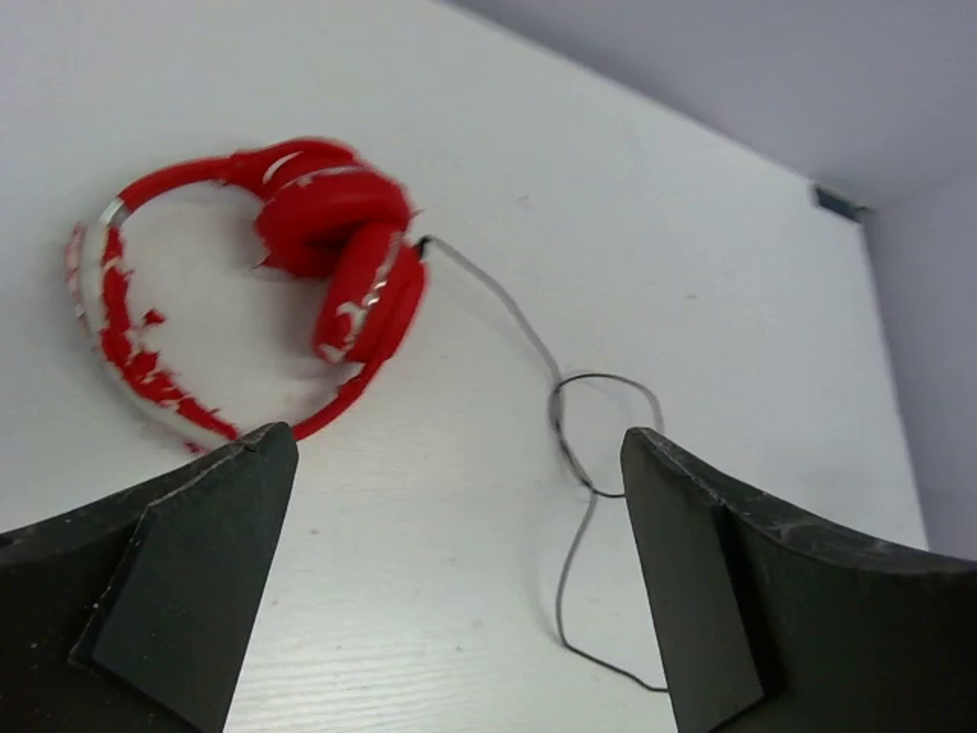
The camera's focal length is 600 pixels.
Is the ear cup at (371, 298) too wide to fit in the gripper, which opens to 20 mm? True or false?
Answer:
True
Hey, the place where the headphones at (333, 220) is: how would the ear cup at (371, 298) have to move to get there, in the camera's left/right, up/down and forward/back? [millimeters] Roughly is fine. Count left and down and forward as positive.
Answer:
[21, -43, 0]
